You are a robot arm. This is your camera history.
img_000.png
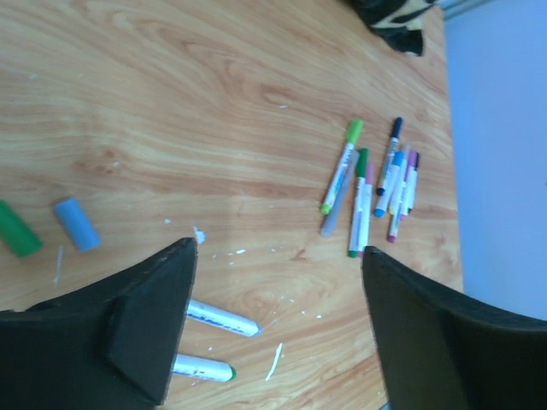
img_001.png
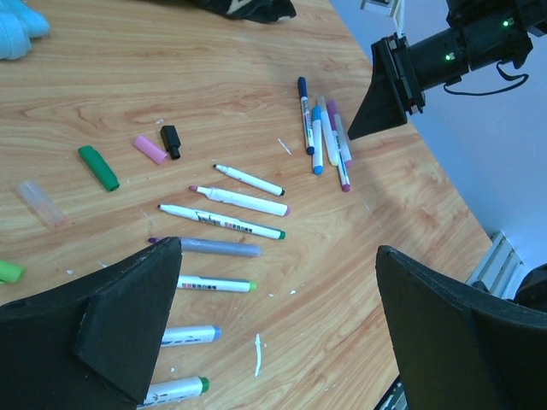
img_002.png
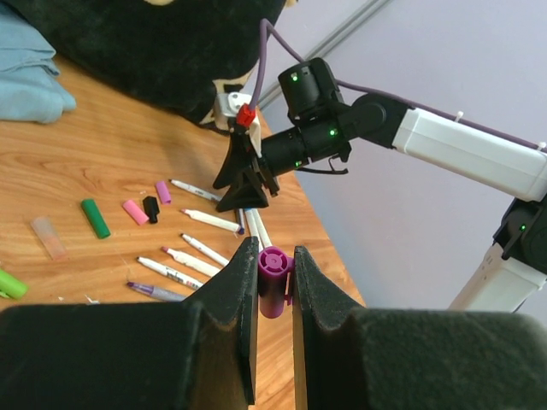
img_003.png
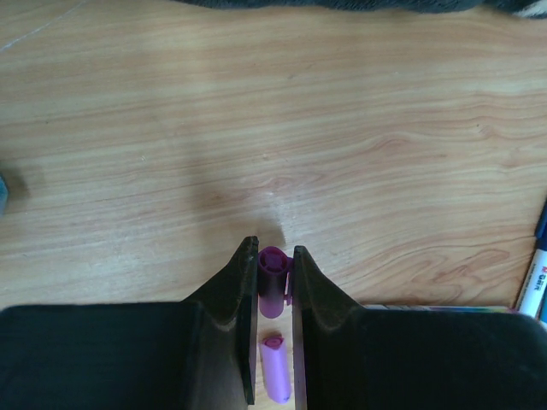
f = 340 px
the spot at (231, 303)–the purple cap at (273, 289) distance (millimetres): 51
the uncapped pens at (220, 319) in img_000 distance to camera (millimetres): 253
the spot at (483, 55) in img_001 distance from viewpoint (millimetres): 358
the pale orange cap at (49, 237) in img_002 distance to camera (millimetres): 281
